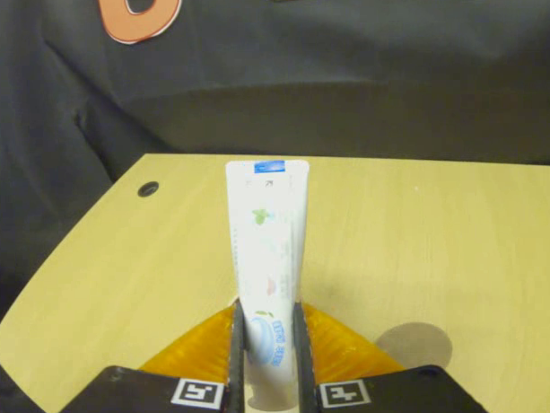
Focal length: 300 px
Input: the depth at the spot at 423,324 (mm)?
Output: 280mm from the camera.
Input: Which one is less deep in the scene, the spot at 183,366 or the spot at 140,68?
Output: The spot at 183,366, by the look of it.
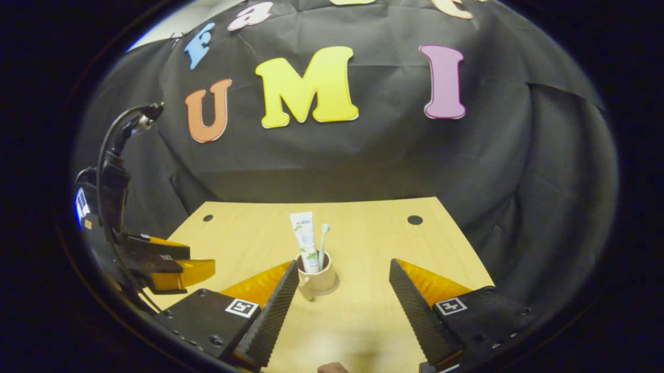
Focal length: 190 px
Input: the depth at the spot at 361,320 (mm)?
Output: 285mm from the camera.
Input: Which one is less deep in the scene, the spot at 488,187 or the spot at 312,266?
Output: The spot at 312,266, by the look of it.
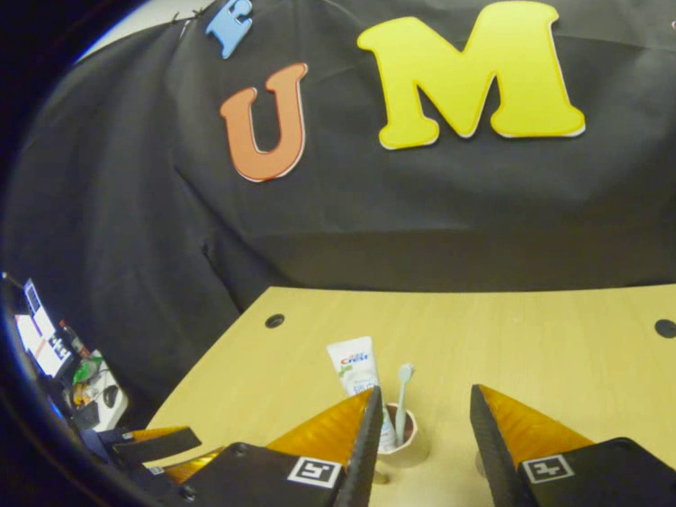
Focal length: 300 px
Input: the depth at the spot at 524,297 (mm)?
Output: 496mm from the camera.
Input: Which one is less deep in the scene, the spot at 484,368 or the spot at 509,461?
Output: The spot at 509,461, by the look of it.
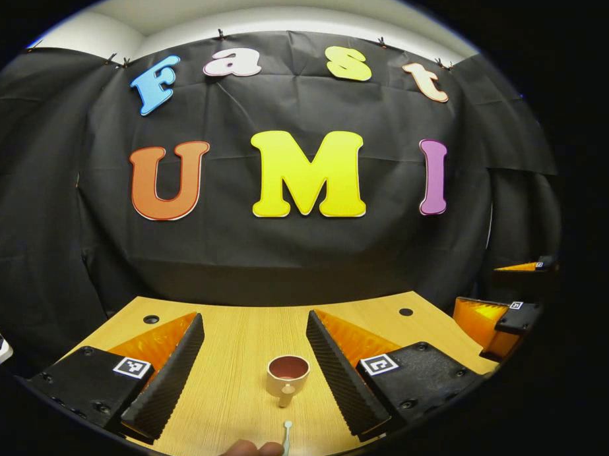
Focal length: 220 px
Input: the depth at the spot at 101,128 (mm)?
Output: 389mm from the camera.
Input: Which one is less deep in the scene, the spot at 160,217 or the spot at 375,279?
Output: The spot at 160,217, by the look of it.
